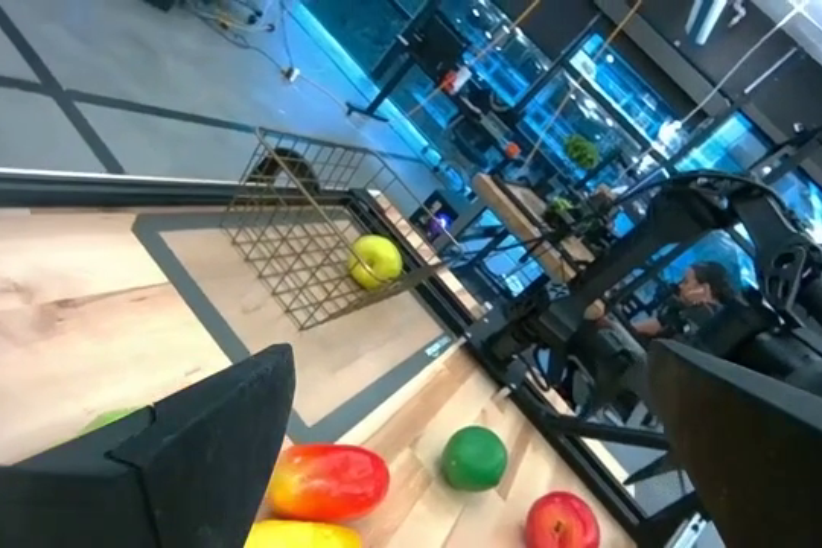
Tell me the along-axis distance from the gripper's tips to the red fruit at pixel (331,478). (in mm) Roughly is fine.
Approx. 194 mm.

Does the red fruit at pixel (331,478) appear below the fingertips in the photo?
Yes.

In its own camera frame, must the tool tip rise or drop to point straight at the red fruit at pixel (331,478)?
Down.

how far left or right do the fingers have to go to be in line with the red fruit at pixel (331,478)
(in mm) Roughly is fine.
Left: 80 mm.

